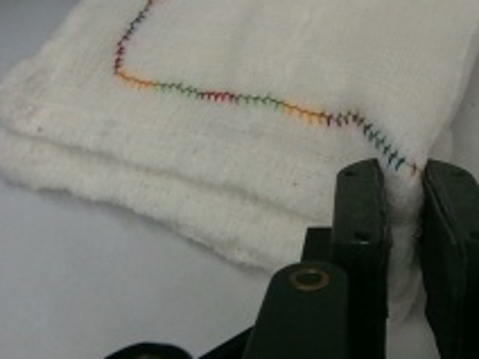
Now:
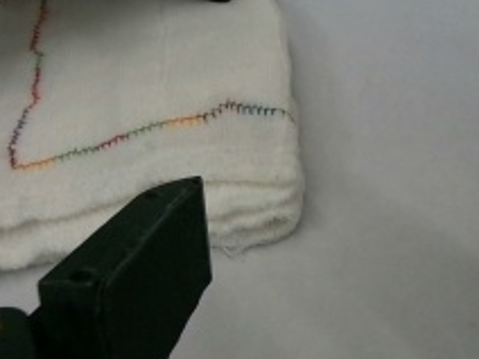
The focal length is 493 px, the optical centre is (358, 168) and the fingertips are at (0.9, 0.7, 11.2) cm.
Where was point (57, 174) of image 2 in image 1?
[152, 108]
